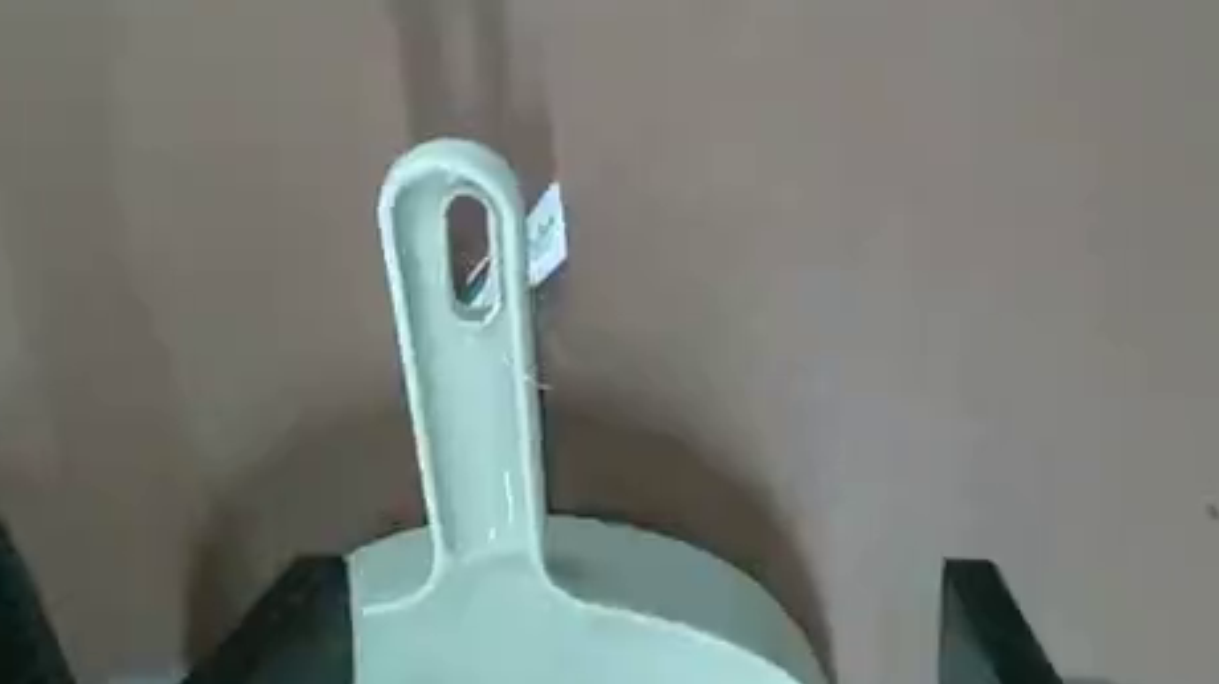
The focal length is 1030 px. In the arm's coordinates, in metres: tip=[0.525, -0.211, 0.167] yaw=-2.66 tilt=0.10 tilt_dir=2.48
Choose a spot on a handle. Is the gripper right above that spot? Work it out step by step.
Handle: at (462, 332)
Spot straight below the gripper: (666, 288)
Offset right in the image ~ -0.049 m
Offset up in the image ~ 0.008 m (measured parallel to the ground, though from here the point appears below the landing spot)
Image right, in the arm's axes = (cos(yaw), sin(yaw)) = (cos(-2.66), sin(-2.66)) = (-0.886, -0.463)
Image up, in the arm's axes = (-sin(yaw), cos(yaw)) = (0.463, -0.886)
Move = offset right * image right + offset up * image up = -0.049 * (-0.886, -0.463) + 0.008 * (0.463, -0.886) = (0.047, 0.016) m
New position = tip + move = (0.525, -0.211) + (0.047, 0.016) = (0.572, -0.195) m
Distance to move = sqrt(0.047**2 + 0.016**2) = 0.050 m
Lined up (within 0.02 m)? 0.050 >= 0.02, so no
